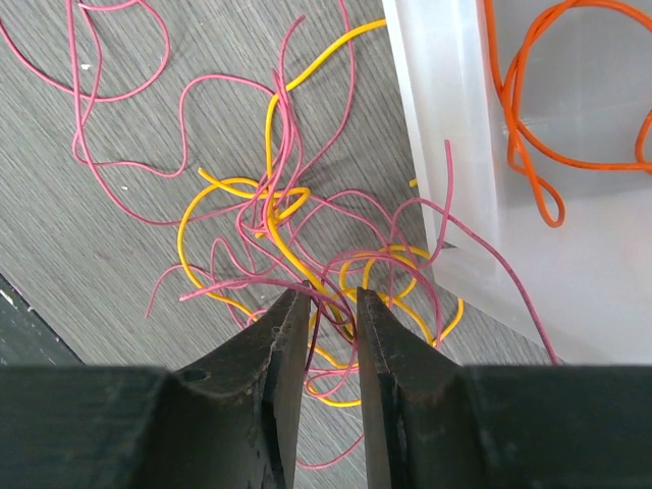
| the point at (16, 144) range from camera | 196 millimeters |
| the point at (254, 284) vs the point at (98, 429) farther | the point at (254, 284) |
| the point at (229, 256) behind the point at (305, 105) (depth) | 40 millimeters |
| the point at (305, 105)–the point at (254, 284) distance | 85 millimeters |
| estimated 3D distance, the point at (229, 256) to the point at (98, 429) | 168 millimeters |
